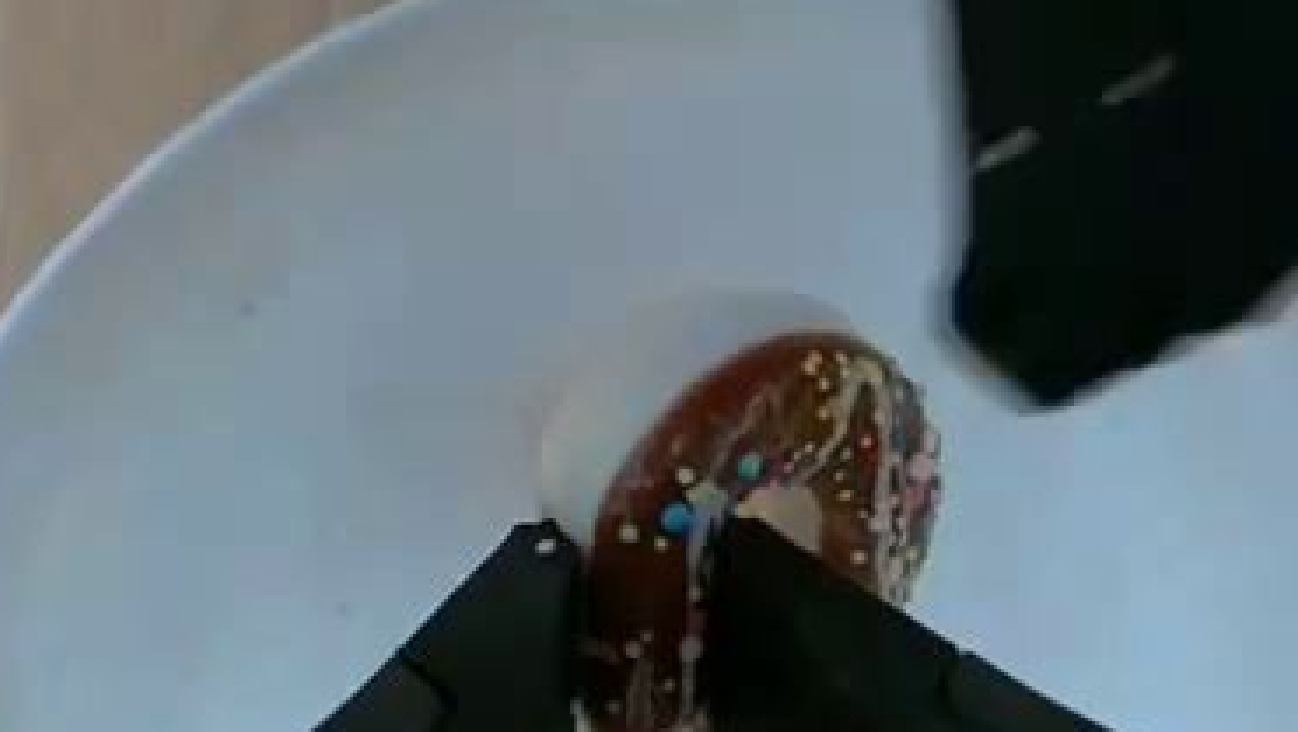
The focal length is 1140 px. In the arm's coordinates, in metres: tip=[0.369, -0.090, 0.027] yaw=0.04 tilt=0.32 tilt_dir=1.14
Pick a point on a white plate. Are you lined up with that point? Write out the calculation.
White plate: at (201, 408)
Where the gripper would land: (627, 544)
Error right in the image ≈ -0.043 m
Error up in the image ≈ 0.012 m
Image right, in the arm's axes = (cos(yaw), sin(yaw)) = (cos(0.04), sin(0.04)) = (0.999, 0.040)
Image up, in the arm's axes = (-sin(yaw), cos(yaw)) = (-0.040, 0.999)
Move = error right × image right + error up × image up = -0.043 × (0.999, 0.040) + 0.012 × (-0.040, 0.999) = (-0.043, 0.010) m
Goal = tip + move = (0.369, -0.090) + (-0.043, 0.010) = (0.326, -0.080) m
Length of the move = √((-0.043)² + 0.010²) = 0.044 m
Lined up (within 0.02 m)? 0.044 ≥ 0.02, so no
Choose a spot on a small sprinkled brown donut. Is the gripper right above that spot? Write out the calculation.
Small sprinkled brown donut: at (774, 422)
Where the gripper would land: (627, 544)
Error right in the image ≈ 0.012 m
Error up in the image ≈ 0.013 m
Image right, in the arm's axes = (cos(yaw), sin(yaw)) = (cos(0.04), sin(0.04)) = (0.999, 0.040)
Image up, in the arm's axes = (-sin(yaw), cos(yaw)) = (-0.040, 0.999)
Move = error right × image right + error up × image up = 0.012 × (0.999, 0.040) + 0.013 × (-0.040, 0.999) = (0.011, 0.013) m
Goal = tip + move = (0.369, -0.090) + (0.011, 0.013) = (0.380, -0.077) m
Length of the move = √(0.011² + 0.013²) = 0.017 m
Lined up (within 0.02 m)? 0.017 < 0.02, so yes
